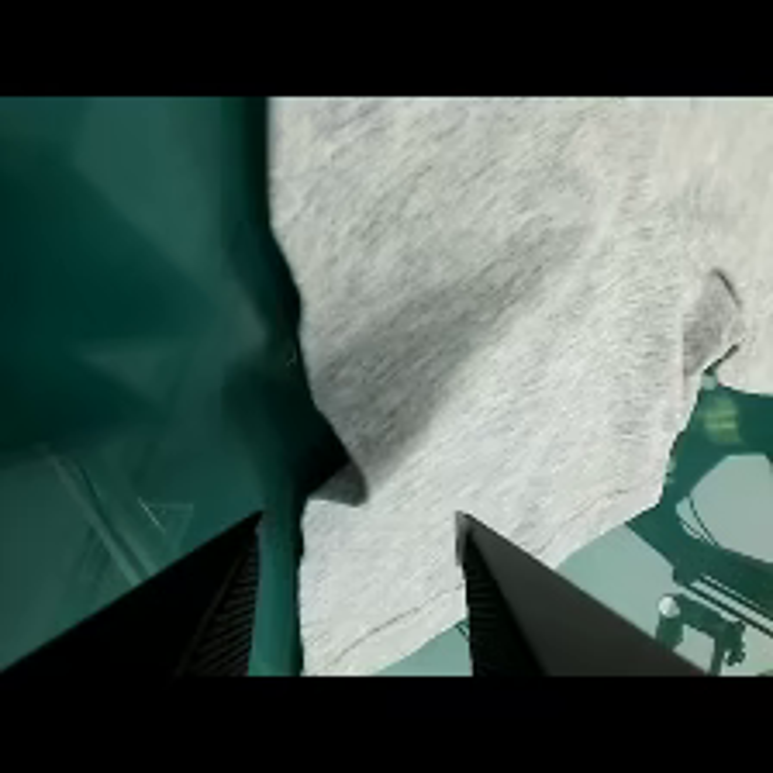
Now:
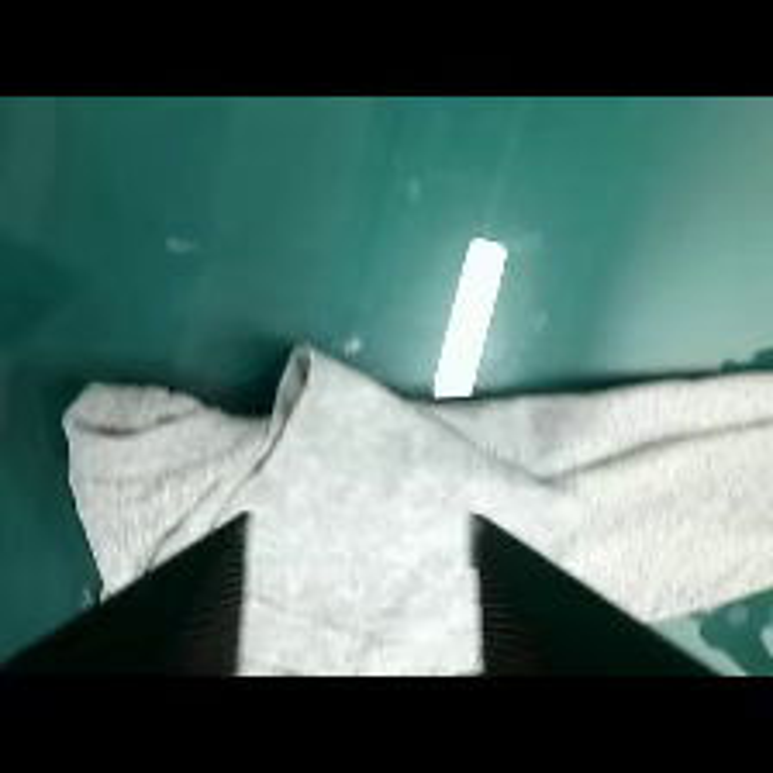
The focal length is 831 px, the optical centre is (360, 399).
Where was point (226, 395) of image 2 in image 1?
out of view
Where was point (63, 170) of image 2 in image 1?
out of view
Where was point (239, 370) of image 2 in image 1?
out of view
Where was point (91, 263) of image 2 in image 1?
out of view
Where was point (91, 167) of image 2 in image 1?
out of view
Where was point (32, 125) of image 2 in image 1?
out of view
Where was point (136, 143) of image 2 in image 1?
out of view
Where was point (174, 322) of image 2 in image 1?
out of view
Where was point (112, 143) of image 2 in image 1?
out of view
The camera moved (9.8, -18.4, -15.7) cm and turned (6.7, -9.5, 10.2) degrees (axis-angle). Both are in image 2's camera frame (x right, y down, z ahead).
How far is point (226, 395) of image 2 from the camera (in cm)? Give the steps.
Same point in image 1: out of view, so can't triangulate
Depth ~ 28.5 cm
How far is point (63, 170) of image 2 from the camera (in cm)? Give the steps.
Same point in image 1: out of view, so can't triangulate
Depth ~ 24.0 cm
